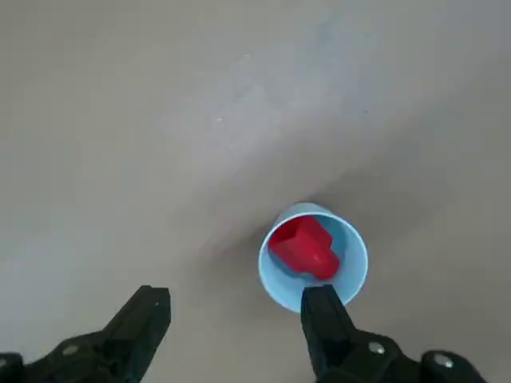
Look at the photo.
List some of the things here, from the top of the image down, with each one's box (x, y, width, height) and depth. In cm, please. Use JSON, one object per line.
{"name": "light blue cup", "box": [259, 203, 109, 110], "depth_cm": 24.3}
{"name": "red plastic toy", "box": [268, 216, 72, 64], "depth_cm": 23.0}

